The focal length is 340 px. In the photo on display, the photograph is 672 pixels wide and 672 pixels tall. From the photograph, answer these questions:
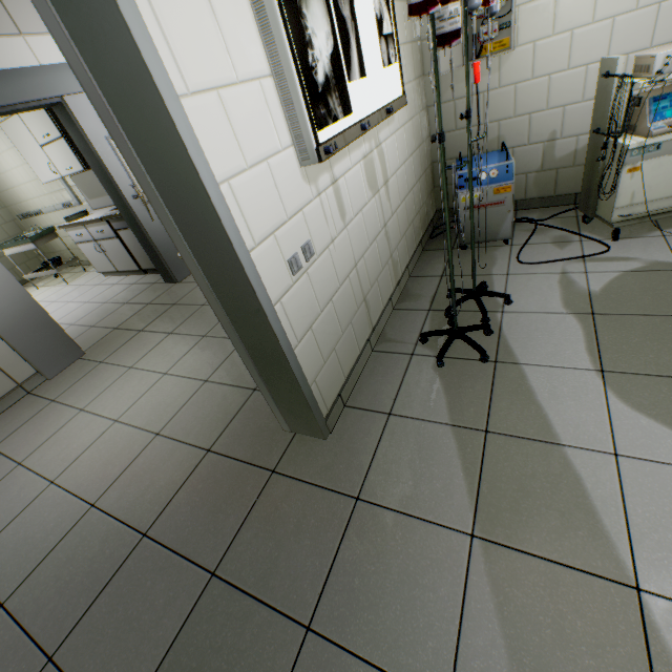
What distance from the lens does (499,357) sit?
2.00 metres

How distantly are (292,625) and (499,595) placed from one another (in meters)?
0.76

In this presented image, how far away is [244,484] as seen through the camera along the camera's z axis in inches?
70.5

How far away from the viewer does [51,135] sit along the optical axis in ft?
14.0

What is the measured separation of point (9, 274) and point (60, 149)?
2404 millimetres

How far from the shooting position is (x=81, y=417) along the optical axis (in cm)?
269

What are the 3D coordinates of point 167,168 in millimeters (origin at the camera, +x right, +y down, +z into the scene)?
(-547, -544, 1091)

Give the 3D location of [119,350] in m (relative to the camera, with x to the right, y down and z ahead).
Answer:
(-2.22, 0.15, 3.44)

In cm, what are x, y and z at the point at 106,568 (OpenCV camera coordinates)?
(-111, 113, 163)

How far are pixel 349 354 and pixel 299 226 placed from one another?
85cm

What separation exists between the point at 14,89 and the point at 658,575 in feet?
17.0

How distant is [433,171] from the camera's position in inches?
142

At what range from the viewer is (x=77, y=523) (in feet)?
6.19

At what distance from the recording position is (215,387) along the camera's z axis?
8.25 feet

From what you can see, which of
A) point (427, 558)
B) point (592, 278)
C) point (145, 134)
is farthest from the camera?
point (592, 278)

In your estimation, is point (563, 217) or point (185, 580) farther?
point (563, 217)

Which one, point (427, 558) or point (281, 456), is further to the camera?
point (281, 456)

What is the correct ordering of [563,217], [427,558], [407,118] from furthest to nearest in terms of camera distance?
1. [563,217]
2. [407,118]
3. [427,558]

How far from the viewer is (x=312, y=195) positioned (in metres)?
1.63

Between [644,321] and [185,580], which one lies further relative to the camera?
[644,321]

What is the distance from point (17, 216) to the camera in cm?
678

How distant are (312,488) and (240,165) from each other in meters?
1.47

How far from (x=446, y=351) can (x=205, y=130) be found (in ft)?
5.41
